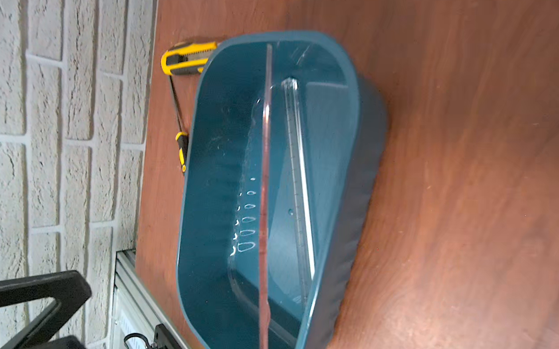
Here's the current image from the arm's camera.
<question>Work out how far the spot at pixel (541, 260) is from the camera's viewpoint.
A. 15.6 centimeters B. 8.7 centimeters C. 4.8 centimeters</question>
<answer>A</answer>
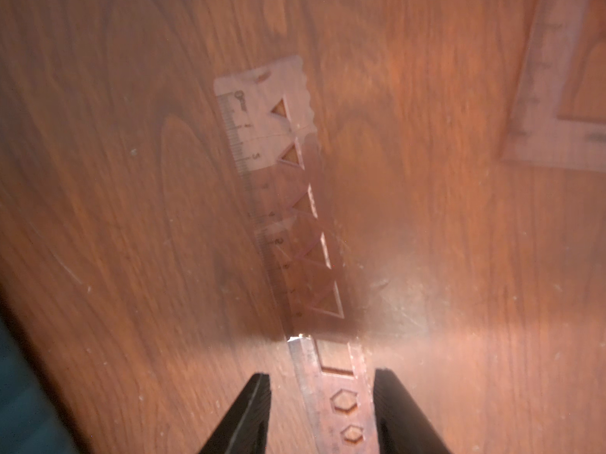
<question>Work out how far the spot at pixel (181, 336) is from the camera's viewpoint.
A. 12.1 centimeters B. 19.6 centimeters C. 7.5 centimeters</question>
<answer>A</answer>
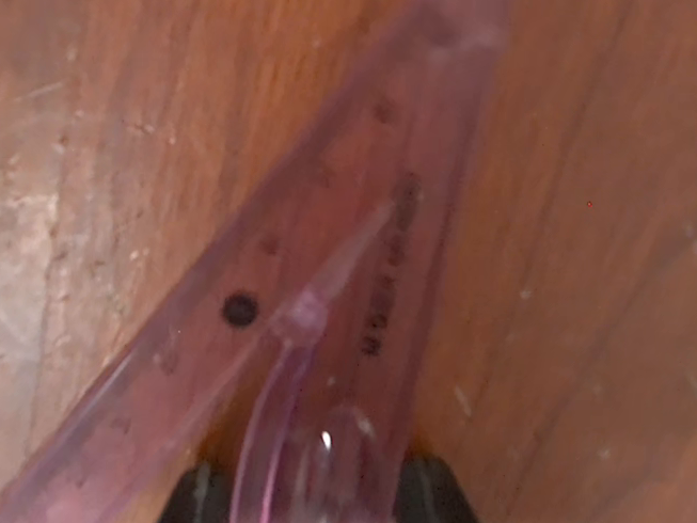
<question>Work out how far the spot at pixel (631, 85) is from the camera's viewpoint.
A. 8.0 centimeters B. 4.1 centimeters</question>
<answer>A</answer>
